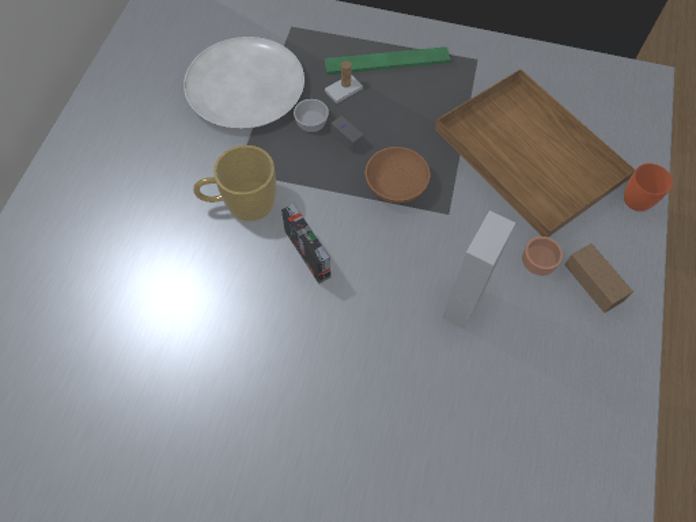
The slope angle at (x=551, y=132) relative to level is 0°.
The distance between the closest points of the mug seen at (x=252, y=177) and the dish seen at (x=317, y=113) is 119 mm.
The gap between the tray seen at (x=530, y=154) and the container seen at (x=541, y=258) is 10 mm.
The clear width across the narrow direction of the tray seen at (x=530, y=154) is 197 mm.
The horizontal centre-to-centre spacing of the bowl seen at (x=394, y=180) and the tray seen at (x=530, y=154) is 245 mm.
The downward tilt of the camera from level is 63°.
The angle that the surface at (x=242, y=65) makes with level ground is 0°.
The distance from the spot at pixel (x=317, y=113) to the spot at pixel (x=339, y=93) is 58 mm.
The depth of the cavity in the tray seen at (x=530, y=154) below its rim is 24 mm.
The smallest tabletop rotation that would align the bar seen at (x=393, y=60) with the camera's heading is 81°.
